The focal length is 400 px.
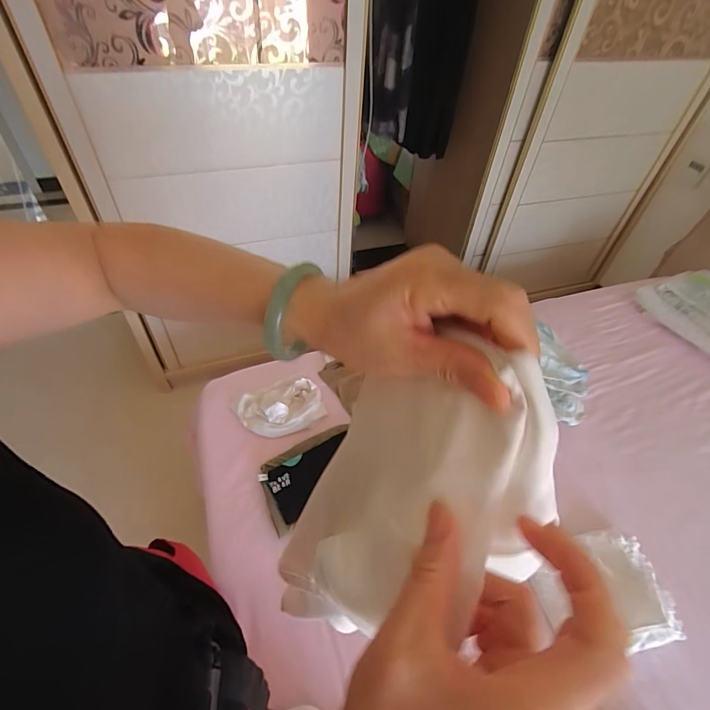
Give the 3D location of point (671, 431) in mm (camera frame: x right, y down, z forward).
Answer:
(901, 219, 1137)

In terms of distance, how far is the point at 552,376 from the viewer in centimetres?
122.1

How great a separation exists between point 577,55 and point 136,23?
1.320m

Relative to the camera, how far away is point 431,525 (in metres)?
0.180

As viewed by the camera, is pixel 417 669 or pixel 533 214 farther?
pixel 533 214

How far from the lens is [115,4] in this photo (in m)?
0.834

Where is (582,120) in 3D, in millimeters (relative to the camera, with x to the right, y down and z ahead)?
(843, -870, 1478)

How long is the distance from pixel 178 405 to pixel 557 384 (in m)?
1.470

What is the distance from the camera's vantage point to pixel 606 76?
140.5 cm

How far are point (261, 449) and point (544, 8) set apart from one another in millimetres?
1575

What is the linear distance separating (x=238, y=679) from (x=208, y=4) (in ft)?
4.028

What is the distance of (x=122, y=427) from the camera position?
1652mm

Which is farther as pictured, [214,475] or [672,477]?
[672,477]

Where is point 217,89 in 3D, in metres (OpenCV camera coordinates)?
(-0.355, -0.685, 1.016)

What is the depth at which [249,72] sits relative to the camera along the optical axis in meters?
1.017

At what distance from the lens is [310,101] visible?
1.104 metres

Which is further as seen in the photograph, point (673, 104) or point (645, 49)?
point (673, 104)

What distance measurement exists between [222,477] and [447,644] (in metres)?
0.889

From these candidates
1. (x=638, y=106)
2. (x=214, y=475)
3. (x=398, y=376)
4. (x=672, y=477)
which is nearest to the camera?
(x=398, y=376)

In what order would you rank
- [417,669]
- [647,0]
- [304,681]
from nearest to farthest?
1. [417,669]
2. [304,681]
3. [647,0]

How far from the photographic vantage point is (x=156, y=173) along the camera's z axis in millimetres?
1111

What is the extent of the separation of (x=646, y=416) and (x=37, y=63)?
1.785 meters

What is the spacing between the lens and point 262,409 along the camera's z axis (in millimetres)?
1049
